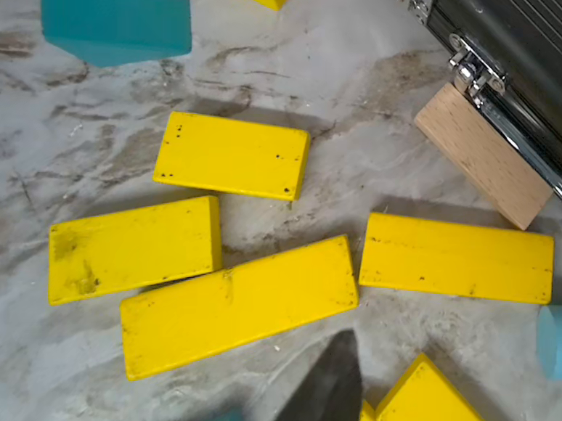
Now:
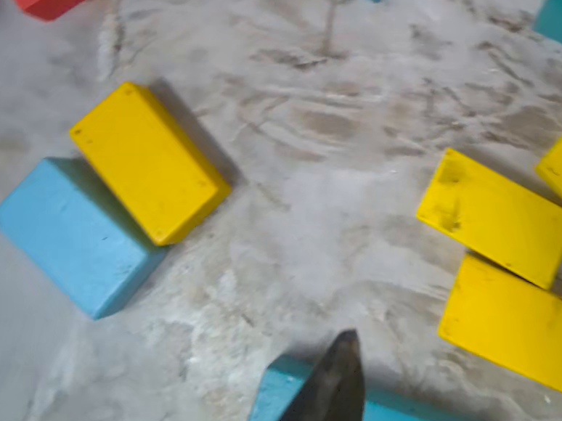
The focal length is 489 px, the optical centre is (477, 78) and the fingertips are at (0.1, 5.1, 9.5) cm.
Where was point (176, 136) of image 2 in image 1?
out of view
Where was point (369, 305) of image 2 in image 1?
[66, 407]
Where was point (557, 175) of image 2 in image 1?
[172, 175]
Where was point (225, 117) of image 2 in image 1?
out of view
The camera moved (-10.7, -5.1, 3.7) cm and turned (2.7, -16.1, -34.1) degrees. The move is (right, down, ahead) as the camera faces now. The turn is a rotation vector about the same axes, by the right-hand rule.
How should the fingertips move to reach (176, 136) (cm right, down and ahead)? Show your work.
Match in image 1: out of view, so can't triangulate
Depth ≈ 19.8 cm
Right of the camera = (x - centre x) * depth / focal length = (176 - 477) * 19.8 / 489 = -12.2 cm
Down from the camera = (y - centre y) * depth / focal length = (136 - 78) * 19.8 / 489 = 2.3 cm
Offset = (right, down, depth) - fingertips = (-12.2, 2.3, 19.8) - (0.1, 5.1, 9.5) = (-12.3, -2.8, 10.3) cm
Between the fingers? no
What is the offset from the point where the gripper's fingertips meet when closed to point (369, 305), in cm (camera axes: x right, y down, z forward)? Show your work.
Match in image 1: (66, 407)
Lens distortion: small
Without the rotation = (66, 407) rotated by (-2.7, 16.1, 34.1) degrees = (158, 167)
Parallax in x = 158 - 369 = -211 px
Pixels from centre = 158 - 477 = -319 px
Depth = (focal length * move right - pixels from centre * move ahead) / parallax = (489 * (-10.7) - (-319) * 3.7) / (-211) = (-5232.3 - (-1180.3)) / (-211) = -4052 / (-211) = 19.2 cm
Right of the camera ≈ -4.2 cm
Down from the camera ≈ 8.3 cm
Offset = (right, down, depth) - fingertips = (-4.2, 8.3, 19.2) - (0.1, 5.1, 9.5) = (-4.3, 3.2, 9.7) cm
Between the fingers? no
